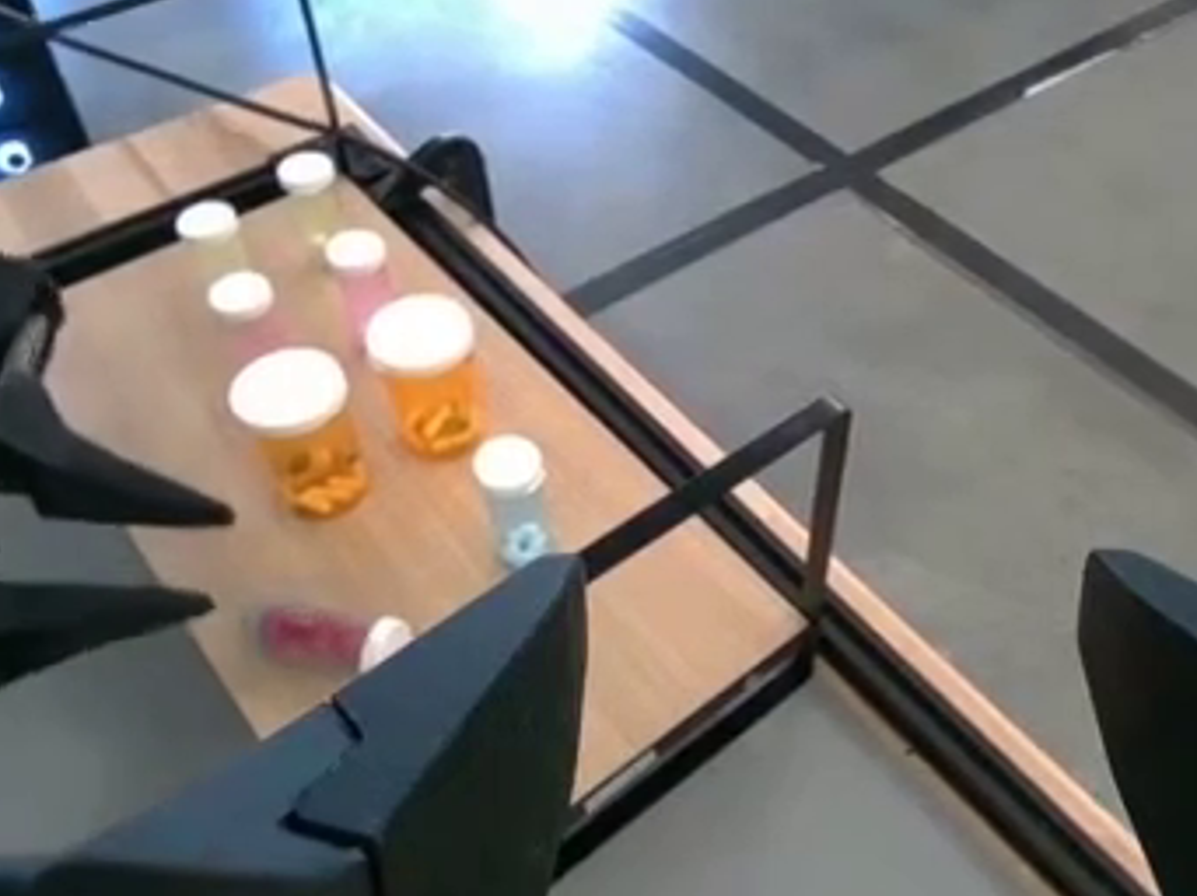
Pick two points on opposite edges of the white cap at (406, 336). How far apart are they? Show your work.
Real span ≈ 4.5 cm
Endpoints: (365, 336), (474, 336)
Apparent span = 474 - 365 = 109 px
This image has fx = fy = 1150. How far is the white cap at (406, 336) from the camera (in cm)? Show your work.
Depth = focal length * real span / apparent span = 1150 * 4.5 / 109 = 47.5 cm
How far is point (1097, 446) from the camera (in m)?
1.719
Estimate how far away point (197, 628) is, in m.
0.463
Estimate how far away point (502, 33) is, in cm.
246.6
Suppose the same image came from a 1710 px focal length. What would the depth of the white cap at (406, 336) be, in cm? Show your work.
Depth = focal length * real span / apparent span = 1710 * 4.5 / 109 = 70.6 cm
